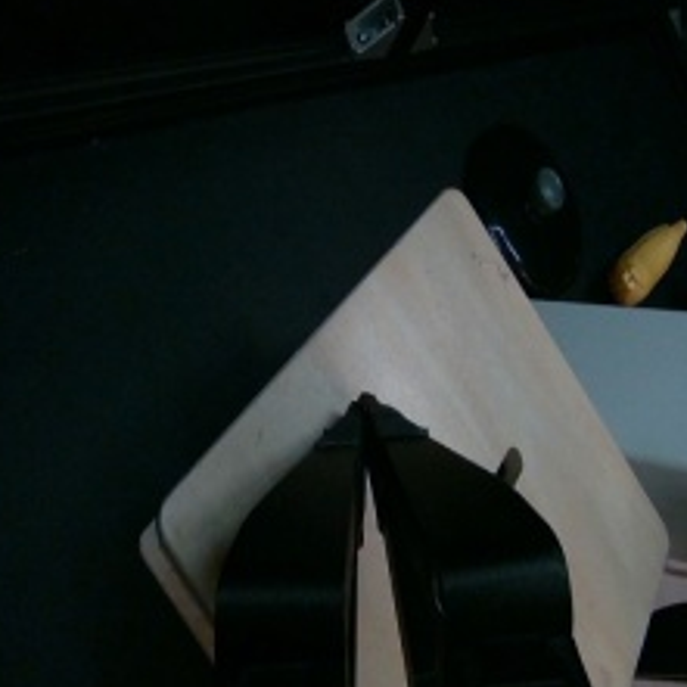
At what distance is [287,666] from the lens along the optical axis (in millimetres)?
70

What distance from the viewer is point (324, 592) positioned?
7.1 centimetres

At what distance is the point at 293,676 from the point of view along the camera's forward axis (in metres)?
0.069

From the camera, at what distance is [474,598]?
0.230 ft
